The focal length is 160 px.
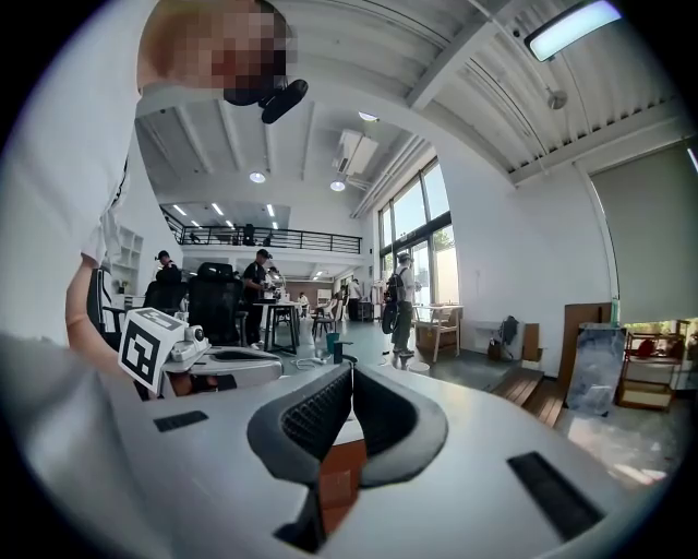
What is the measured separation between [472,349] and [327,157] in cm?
756.4

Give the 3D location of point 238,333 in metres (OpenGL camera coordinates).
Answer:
(-1.124, -0.507, -1.403)

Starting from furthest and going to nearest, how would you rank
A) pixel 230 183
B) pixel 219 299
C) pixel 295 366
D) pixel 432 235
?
1. pixel 230 183
2. pixel 432 235
3. pixel 295 366
4. pixel 219 299

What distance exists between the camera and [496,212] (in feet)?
7.061

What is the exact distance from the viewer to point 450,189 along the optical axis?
302.6 cm

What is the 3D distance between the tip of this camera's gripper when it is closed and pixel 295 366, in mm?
2379

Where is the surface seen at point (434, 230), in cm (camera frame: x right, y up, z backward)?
(217.1, 135.1, -397.7)

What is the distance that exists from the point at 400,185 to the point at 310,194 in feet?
13.667

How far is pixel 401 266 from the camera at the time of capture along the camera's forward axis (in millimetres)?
2686

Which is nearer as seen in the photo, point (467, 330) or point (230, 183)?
point (467, 330)

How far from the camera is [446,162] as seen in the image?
303.0 centimetres

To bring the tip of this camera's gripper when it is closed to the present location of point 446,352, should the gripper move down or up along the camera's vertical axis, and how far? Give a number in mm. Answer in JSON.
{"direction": "down", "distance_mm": 1156}

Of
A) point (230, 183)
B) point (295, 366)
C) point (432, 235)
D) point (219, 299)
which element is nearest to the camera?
point (219, 299)

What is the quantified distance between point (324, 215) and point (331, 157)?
253.3 cm

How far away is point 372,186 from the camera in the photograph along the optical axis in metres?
5.655

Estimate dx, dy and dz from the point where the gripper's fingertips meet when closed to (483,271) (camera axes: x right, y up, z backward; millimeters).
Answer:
(2325, 246, -2349)

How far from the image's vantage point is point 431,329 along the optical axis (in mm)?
2652

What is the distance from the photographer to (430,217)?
13.582 feet

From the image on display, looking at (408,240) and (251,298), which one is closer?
(251,298)

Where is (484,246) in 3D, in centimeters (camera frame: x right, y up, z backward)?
(234.4, 63.7, -242.2)

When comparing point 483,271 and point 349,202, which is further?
point 349,202

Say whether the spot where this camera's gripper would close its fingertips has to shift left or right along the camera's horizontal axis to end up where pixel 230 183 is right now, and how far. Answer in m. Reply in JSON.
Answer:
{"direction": "left", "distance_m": 5.591}

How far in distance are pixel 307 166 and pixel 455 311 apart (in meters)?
7.369

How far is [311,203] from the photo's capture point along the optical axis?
7087 mm

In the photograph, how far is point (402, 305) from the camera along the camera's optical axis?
252.4 cm

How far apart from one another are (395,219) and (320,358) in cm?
536.4

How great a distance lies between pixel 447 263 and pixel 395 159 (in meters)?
3.462
